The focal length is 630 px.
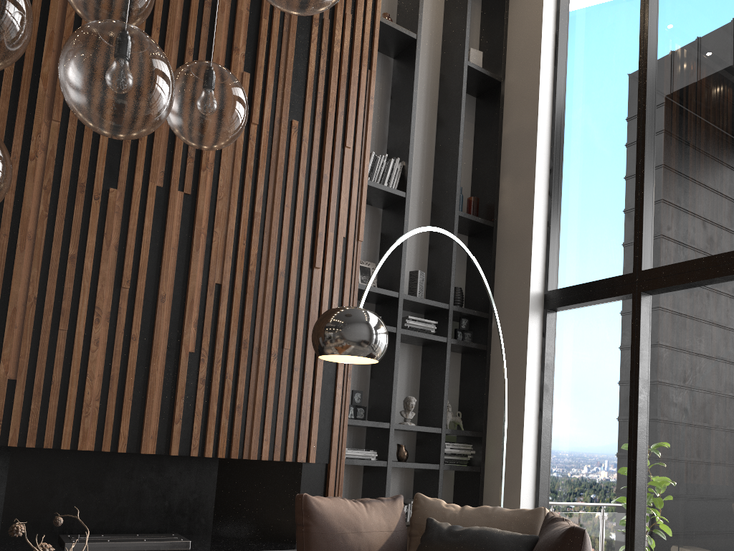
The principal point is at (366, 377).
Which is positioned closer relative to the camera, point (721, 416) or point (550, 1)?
point (721, 416)

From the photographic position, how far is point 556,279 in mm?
5226

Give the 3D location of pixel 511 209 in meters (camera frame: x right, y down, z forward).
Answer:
(1.24, -1.44, 5.40)

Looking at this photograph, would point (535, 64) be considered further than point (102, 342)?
Yes

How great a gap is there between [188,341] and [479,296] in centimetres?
276

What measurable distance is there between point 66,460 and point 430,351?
2.90 meters

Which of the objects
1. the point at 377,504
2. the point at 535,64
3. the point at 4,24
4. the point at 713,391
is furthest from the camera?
the point at 535,64

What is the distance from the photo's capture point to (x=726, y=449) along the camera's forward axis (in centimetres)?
390

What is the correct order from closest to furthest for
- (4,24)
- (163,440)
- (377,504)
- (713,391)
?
(4,24) → (377,504) → (163,440) → (713,391)

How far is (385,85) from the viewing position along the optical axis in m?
5.37

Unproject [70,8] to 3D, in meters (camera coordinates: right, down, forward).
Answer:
(-1.69, -2.10, 3.57)

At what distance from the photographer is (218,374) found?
12.9 ft

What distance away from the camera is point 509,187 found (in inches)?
215

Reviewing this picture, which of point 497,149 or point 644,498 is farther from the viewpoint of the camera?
point 497,149

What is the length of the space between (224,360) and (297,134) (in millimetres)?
1657

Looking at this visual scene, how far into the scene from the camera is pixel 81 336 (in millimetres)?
3509

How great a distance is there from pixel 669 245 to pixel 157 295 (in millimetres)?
3464

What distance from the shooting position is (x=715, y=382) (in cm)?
401

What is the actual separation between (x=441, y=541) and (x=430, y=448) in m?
2.03

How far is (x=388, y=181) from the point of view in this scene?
16.4 feet

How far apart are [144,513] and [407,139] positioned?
347 cm

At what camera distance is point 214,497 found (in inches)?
171

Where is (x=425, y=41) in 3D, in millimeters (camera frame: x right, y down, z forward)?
(525, -3021, 5638)
